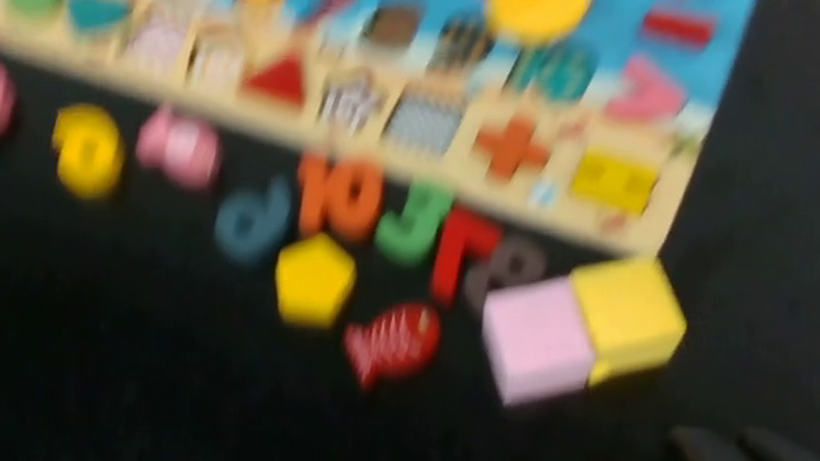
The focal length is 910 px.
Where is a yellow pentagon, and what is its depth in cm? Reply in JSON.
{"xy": [313, 268], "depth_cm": 41.3}
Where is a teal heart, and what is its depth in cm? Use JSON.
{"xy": [96, 12], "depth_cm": 50.7}
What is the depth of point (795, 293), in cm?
41.6
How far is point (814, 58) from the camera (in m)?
0.47
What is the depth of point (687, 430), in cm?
38.4
